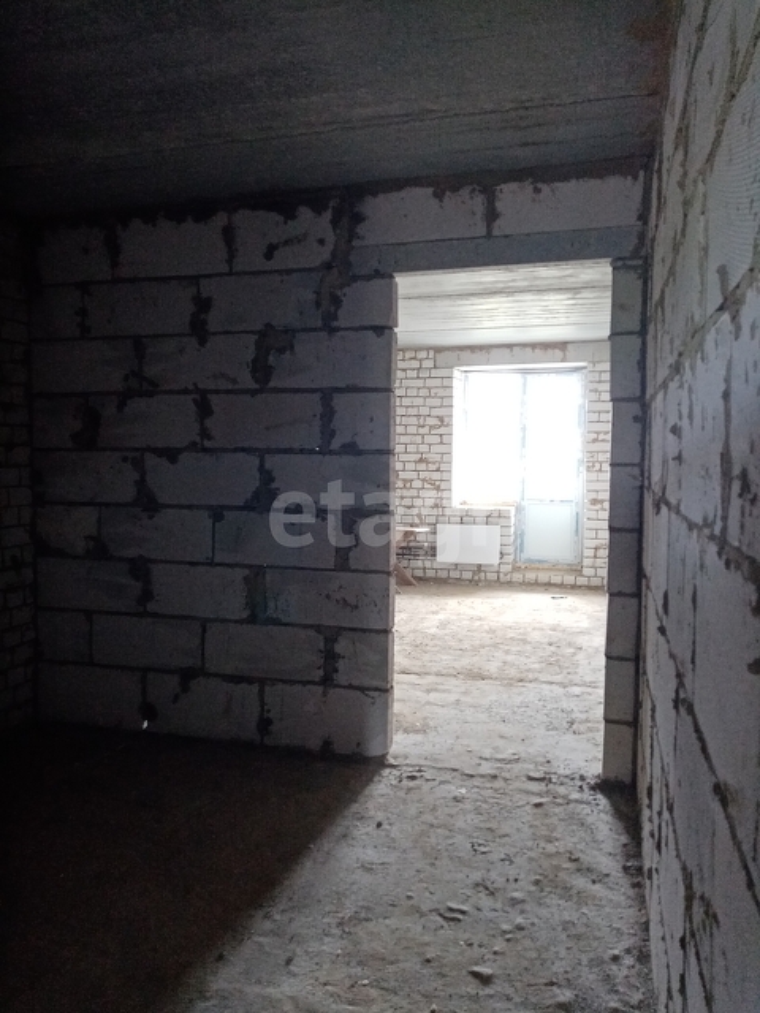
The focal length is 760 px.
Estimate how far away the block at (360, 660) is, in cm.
345.1
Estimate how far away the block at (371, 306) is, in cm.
336.1
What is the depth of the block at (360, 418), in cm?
339.4
